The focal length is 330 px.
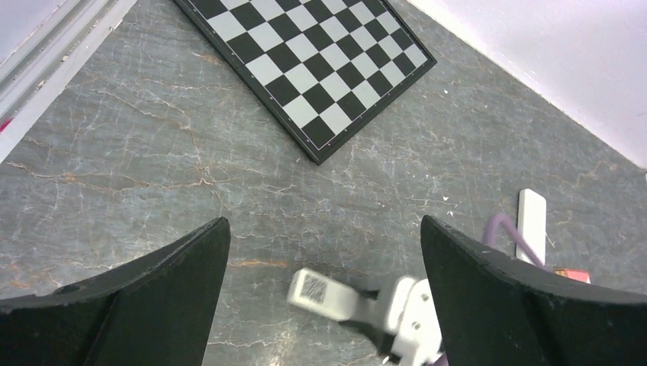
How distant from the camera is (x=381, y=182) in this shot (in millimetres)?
473

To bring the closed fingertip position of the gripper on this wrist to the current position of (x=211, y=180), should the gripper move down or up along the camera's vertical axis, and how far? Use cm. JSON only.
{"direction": "up", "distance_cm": 2.3}

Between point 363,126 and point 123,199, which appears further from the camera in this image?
point 363,126

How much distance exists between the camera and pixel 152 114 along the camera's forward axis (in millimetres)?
369

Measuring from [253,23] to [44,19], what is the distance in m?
0.225

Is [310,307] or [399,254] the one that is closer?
[310,307]

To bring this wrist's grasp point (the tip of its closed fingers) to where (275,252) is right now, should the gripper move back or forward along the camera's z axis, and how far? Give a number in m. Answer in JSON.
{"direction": "forward", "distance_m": 0.234}

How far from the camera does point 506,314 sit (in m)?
0.079

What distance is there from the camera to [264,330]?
35.5 cm

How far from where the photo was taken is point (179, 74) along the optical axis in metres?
0.396

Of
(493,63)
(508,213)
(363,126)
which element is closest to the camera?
(363,126)

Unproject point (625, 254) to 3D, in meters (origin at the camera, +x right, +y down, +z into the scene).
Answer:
(0.616, 0.146, 0.678)

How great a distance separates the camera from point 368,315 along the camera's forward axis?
352 millimetres

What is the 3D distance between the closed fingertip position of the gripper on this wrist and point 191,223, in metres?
0.254

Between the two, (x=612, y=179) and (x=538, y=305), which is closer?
(x=538, y=305)

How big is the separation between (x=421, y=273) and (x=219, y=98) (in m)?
0.354

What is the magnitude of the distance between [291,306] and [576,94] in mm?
759

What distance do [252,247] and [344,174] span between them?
0.516 feet

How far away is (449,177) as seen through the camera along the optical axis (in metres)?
0.530

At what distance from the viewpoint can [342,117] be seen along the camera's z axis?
1.482ft

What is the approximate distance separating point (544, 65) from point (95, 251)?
82.9 cm

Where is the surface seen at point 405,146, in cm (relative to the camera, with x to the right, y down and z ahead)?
(11.9, -5.8, 51.1)

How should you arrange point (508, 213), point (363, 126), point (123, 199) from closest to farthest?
point (123, 199) < point (363, 126) < point (508, 213)

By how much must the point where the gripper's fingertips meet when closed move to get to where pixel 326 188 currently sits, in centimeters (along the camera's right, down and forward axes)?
(0.0, -1.2, 28.5)

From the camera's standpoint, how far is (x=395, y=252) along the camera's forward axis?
1.477ft

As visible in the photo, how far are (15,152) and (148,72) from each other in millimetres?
151

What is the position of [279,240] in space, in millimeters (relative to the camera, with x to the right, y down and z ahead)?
(-58, 67, 389)
